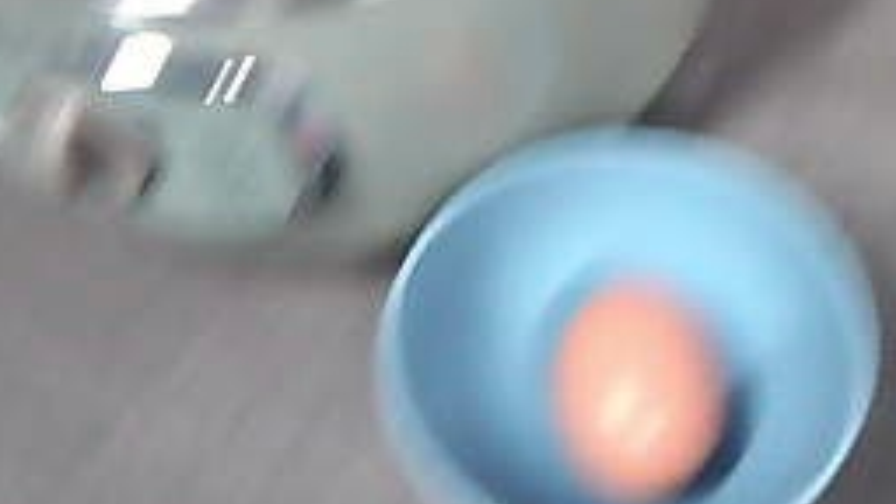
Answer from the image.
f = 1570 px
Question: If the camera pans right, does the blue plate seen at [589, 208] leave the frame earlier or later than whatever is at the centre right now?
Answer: Later

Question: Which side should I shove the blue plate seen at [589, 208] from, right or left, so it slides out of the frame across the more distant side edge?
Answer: Right

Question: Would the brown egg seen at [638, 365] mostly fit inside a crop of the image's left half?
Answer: No

